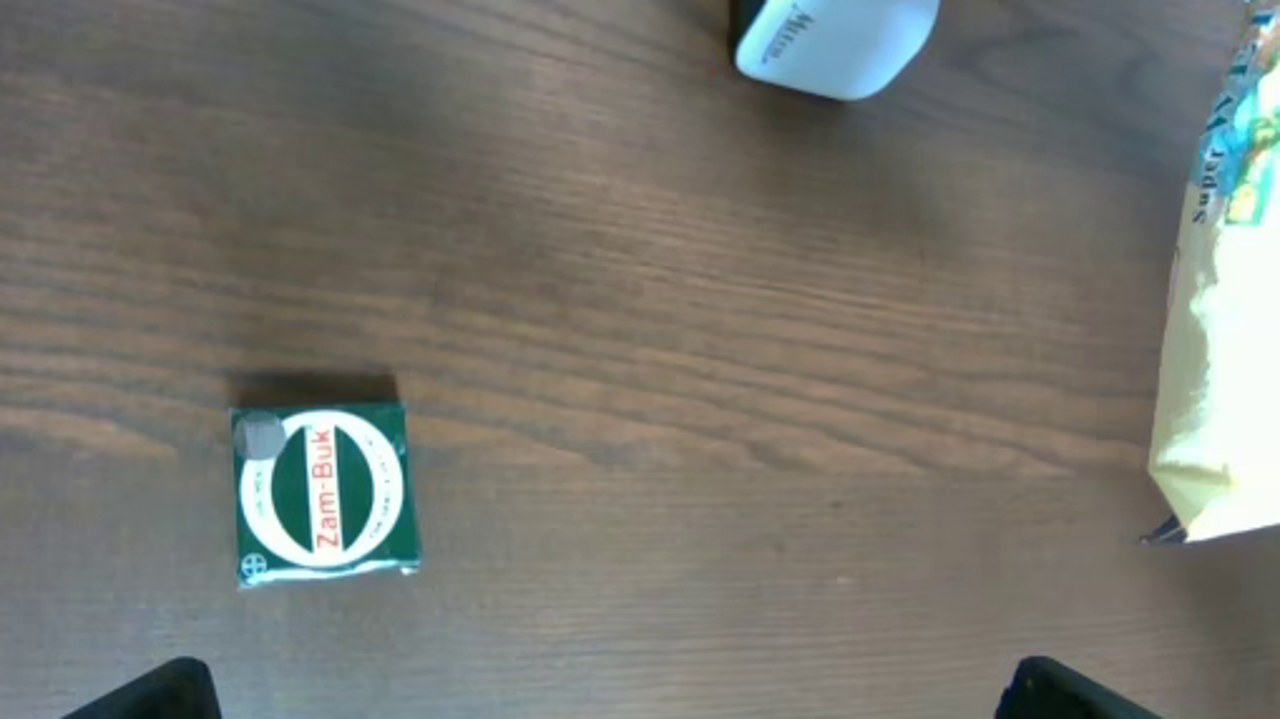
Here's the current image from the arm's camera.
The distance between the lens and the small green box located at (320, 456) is 29.5 centimetres.
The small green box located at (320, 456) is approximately 5.9 centimetres in width.
